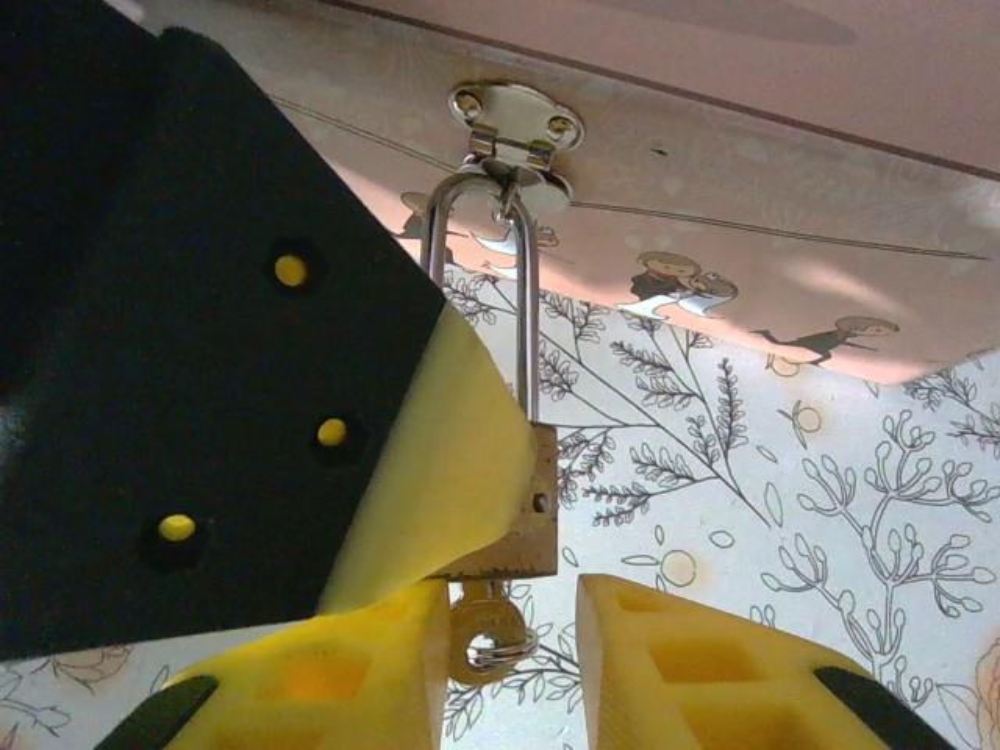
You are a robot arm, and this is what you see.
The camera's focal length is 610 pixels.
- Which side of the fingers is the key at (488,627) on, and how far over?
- 0.4 cm to the left.
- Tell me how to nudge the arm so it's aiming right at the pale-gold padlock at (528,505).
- 0.3 cm to the right and 1.2 cm up.
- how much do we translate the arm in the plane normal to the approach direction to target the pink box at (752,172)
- 4.2 cm to the right and 5.9 cm up.
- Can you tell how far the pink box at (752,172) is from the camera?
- 10.4 cm.
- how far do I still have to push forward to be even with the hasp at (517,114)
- 4.5 cm.
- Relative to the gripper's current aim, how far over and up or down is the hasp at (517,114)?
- 0.1 cm to the right and 6.8 cm up.
